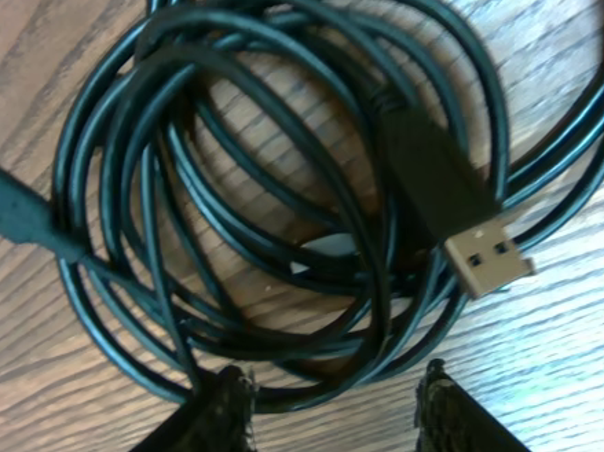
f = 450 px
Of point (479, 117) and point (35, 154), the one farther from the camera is point (35, 154).
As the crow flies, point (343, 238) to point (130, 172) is 6.2 cm.
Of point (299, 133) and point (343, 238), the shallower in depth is point (299, 133).
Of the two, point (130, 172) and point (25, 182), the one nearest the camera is point (130, 172).
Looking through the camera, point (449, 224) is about 8.6 cm away.
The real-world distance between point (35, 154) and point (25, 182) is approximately 1.1 cm.
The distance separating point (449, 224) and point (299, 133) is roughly 3.6 cm.
